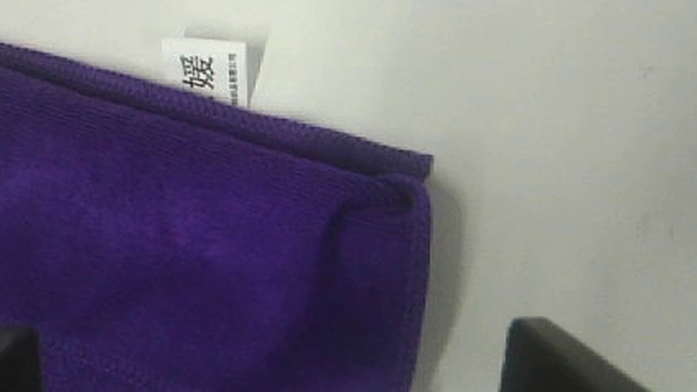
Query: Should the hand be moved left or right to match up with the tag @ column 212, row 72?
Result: Left.
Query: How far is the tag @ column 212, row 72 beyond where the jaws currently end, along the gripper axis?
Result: About 12.9 cm.
